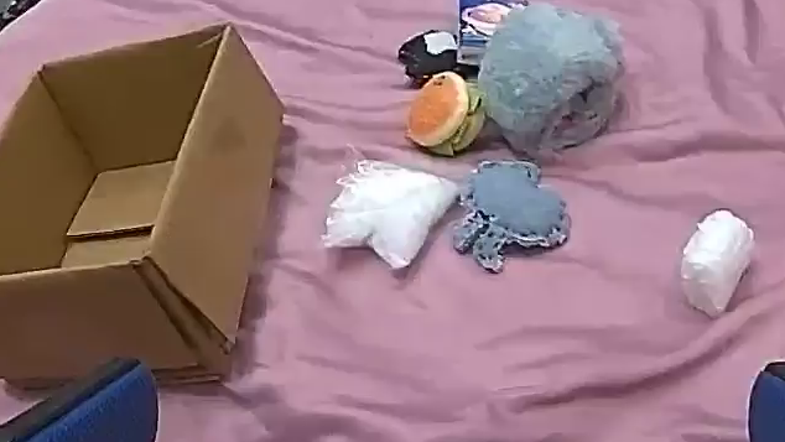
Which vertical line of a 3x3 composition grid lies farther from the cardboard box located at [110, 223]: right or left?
right
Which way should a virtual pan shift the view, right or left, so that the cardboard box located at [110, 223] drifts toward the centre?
left
